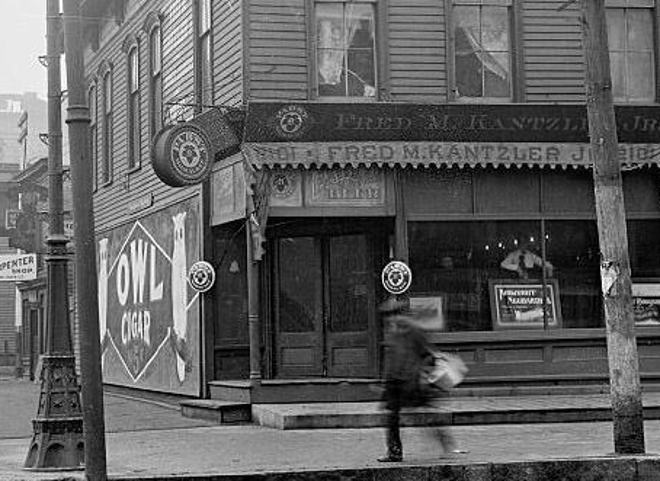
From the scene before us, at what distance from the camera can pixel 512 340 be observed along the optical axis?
1960 centimetres

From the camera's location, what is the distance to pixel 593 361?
1993cm

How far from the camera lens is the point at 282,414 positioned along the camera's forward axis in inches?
685

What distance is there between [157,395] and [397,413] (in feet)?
35.8

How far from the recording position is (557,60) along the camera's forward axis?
20170mm

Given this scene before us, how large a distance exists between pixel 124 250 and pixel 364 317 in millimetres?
7846

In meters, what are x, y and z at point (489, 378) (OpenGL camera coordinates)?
(2.14, -1.85, -19.50)

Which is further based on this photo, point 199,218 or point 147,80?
point 147,80

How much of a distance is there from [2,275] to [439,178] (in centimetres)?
905

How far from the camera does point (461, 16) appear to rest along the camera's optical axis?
1993 cm

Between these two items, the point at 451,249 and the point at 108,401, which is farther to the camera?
the point at 108,401

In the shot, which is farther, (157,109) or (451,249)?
(157,109)

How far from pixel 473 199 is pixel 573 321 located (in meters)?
2.27

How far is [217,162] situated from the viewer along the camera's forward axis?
65.5 feet

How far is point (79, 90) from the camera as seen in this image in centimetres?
1282

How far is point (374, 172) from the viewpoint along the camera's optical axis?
19.1m

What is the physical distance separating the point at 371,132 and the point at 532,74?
269 cm

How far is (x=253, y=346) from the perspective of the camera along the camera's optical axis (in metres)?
18.9

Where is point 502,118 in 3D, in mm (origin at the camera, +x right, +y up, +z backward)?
(2341, 1657, -19412)

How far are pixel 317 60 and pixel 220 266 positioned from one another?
3.34 meters

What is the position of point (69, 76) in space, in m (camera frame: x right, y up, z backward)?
(-2.43, 1.53, -13.33)
